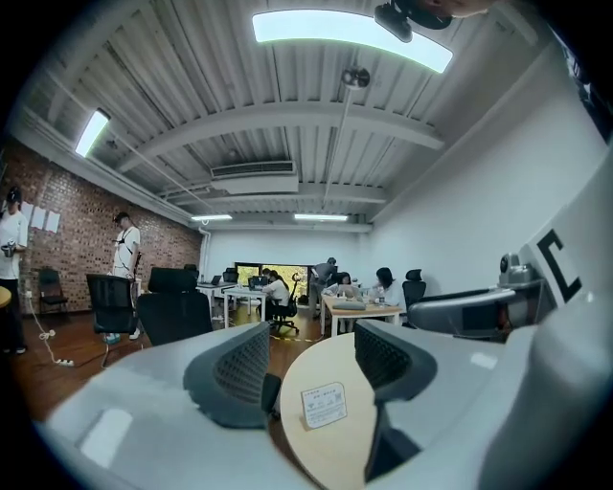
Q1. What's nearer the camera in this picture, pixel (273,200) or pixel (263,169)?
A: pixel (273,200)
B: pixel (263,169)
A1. B

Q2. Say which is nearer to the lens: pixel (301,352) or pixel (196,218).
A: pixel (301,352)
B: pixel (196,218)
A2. A

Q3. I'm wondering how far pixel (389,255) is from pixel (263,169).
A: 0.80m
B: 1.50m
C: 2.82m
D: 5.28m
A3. C

